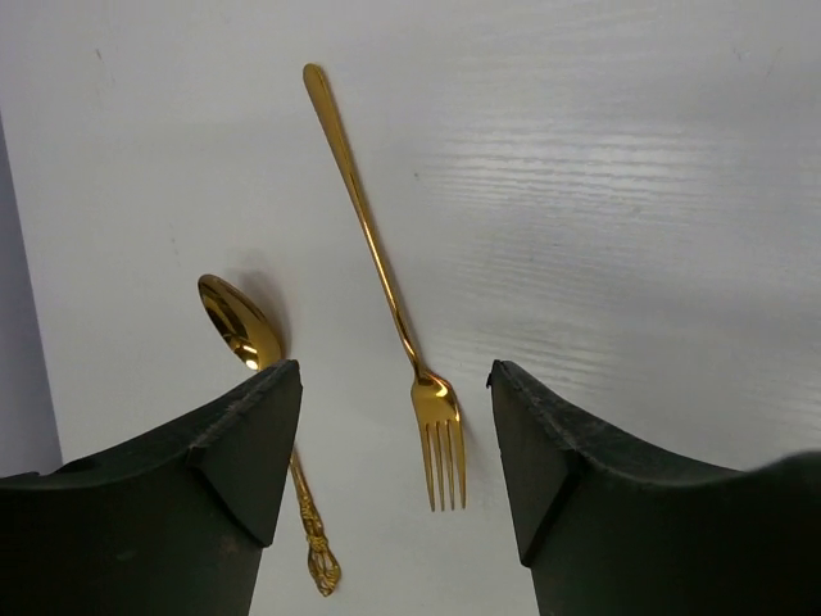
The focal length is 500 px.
Estimate how much forward motion is left before the fingertips come level with the thin gold utensil located at (237, 320).
Answer:
8.2cm.
What's the spacing between the jaw tips and the gold fork located at (438, 413)?
Answer:
9.1cm.
Relative to my gripper, is the thin gold utensil located at (237, 320) on the left or the right?
Answer:
Left.
